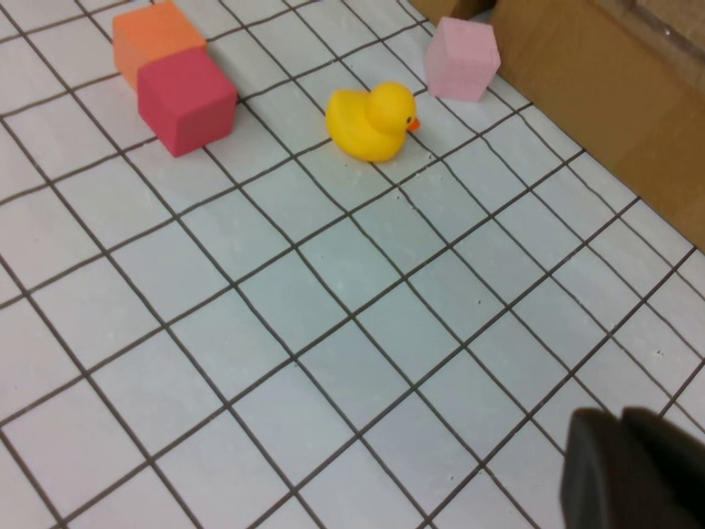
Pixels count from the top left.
Can you tell how far the pink cube at (463, 57) is from the camera? Roughly is fine. Answer in a sentence.
Answer:
In camera coordinates, the pink cube at (463, 57) has a depth of 41 cm.
How far is the red cube at (185, 99) to the yellow rubber duck at (373, 122)? Roughly is fine. Answer in a sentence.
Answer:
The distance of the red cube at (185, 99) from the yellow rubber duck at (373, 122) is about 10 cm.
What's the z-distance of the yellow rubber duck at (373, 122) from the camera? Roughly is fine. Answer in a sentence.
Answer:
The camera's distance to the yellow rubber duck at (373, 122) comes out to 38 cm.
From the camera's point of view, is the surface at (448, 142) or the red cube at (185, 99) farther away? Answer in a sentence.
Answer:
Given the red cube at (185, 99) and the surface at (448, 142), the farther one from the lens is the surface at (448, 142).
What distance separates the surface at (226, 153) from the camera? Roughly is fine. Answer in a sentence.
Answer:
The surface at (226, 153) lies at roughly 37 cm from the camera.
